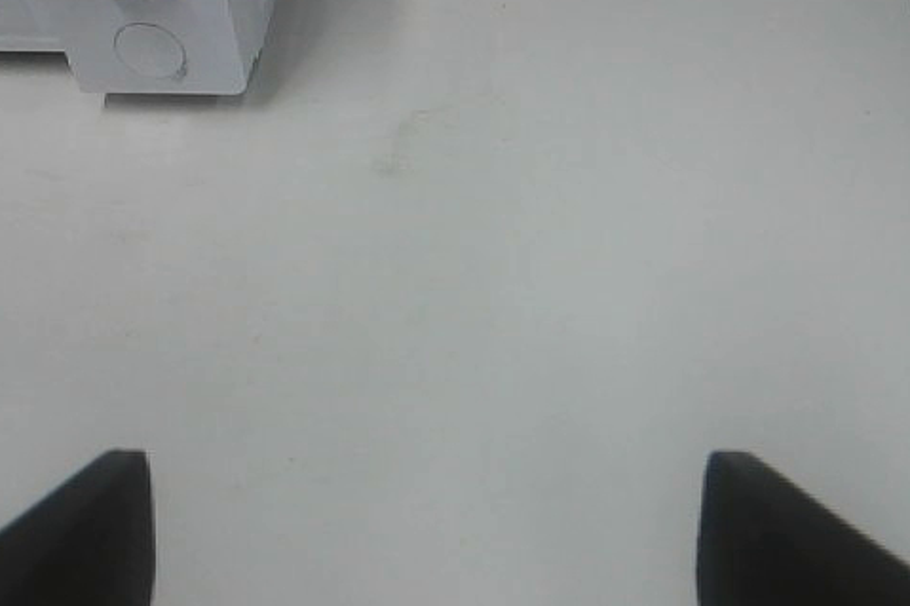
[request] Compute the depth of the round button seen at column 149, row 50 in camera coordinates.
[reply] Looks like 19.8 in.
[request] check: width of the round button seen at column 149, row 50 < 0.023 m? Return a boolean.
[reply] False
